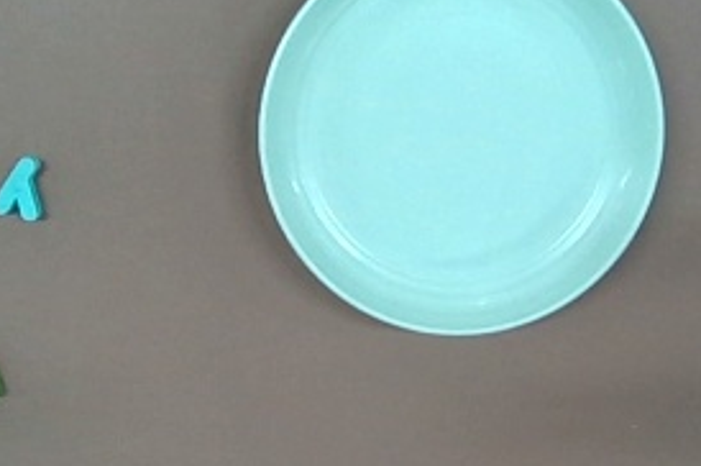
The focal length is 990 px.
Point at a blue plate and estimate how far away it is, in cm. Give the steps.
Pixel: (464, 126)
Edges: (259, 131), (663, 131)
Size in pixels = 663 - 259 = 404 px
Actual size ≈ 19.8 cm
Depth = focal length × actual size / size in pixels = 990 × 19.8 / 404 = 48.5 cm
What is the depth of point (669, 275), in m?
0.53
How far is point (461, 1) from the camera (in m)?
0.48
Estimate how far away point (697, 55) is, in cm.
50.0
